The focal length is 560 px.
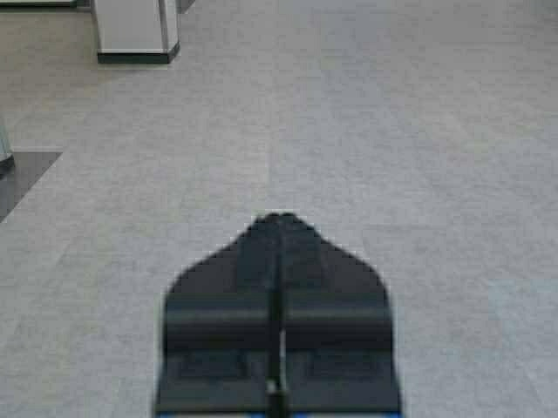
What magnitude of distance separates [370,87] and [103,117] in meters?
1.75

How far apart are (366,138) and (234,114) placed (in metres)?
0.81

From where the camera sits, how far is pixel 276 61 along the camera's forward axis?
442.4 centimetres

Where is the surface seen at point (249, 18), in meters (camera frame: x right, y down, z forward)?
(-0.554, -1.859, 5.897)

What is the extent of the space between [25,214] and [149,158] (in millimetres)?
667

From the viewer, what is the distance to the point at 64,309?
1763mm

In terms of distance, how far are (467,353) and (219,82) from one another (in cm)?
281.5

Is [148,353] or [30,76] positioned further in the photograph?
[30,76]

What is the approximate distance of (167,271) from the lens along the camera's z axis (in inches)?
76.63

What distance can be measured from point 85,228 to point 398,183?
134.4 centimetres

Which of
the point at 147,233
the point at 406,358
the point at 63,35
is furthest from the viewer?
the point at 63,35

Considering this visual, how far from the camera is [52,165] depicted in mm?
2693

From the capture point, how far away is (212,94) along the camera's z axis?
3.66m

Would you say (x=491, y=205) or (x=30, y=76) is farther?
(x=30, y=76)

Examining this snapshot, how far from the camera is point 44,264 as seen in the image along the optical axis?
197.5 centimetres

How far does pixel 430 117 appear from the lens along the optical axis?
11.004 feet

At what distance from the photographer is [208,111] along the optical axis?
3.38m

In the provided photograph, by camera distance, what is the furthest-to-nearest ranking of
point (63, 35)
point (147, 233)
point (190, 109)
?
point (63, 35) → point (190, 109) → point (147, 233)

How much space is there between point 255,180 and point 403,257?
2.738ft

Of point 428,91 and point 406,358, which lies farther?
point 428,91

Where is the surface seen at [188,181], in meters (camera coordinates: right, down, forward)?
(-0.515, -0.066, 2.558)

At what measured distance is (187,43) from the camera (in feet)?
16.14

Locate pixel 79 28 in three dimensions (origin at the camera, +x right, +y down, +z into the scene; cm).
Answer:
(-213.2, -161.1, 539.5)
